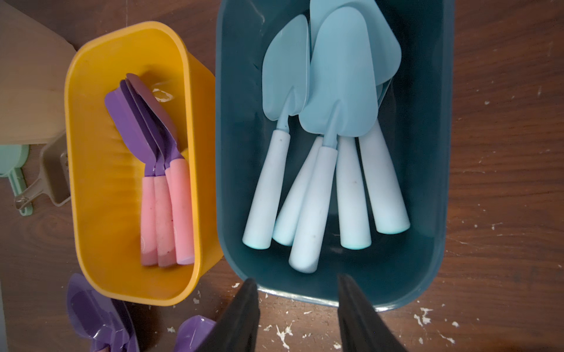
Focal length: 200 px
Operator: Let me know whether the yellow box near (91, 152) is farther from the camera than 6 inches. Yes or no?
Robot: Yes.
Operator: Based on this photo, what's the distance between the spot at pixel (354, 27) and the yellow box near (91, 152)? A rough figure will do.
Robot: Approximately 12 inches.
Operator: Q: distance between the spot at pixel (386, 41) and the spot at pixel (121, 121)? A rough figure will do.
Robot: Approximately 11 inches.
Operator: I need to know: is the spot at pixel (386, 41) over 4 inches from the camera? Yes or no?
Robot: Yes.
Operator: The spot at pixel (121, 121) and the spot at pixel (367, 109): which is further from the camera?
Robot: The spot at pixel (121, 121).
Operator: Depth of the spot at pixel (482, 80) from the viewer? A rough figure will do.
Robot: Approximately 7 inches.
